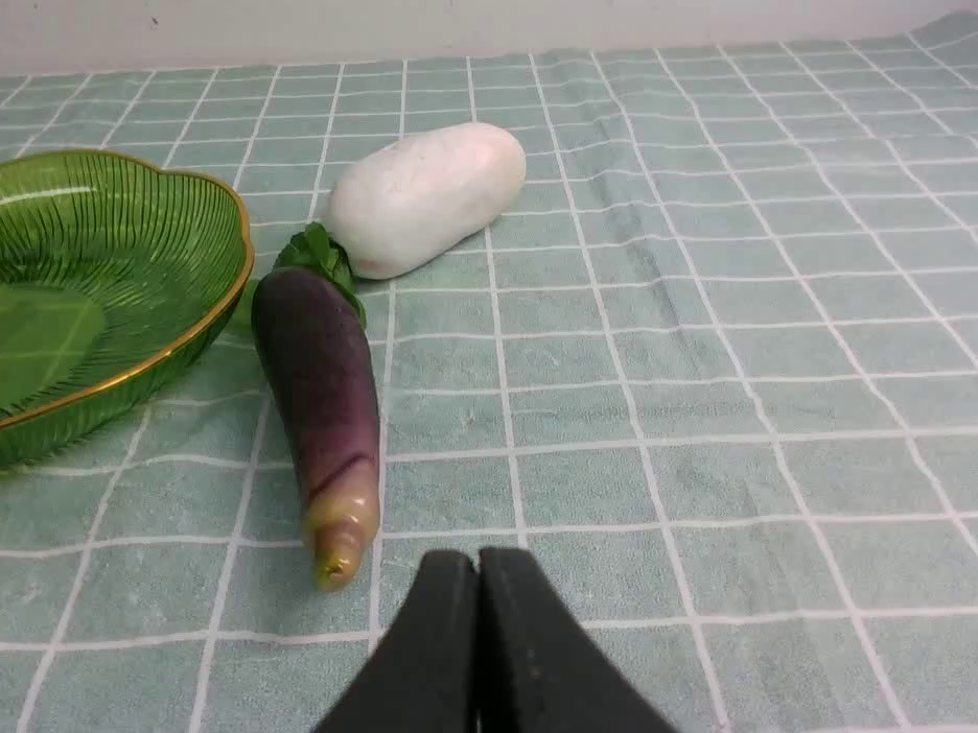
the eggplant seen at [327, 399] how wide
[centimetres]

3.2cm

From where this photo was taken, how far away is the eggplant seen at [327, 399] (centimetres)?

Its depth is about 32.7cm.

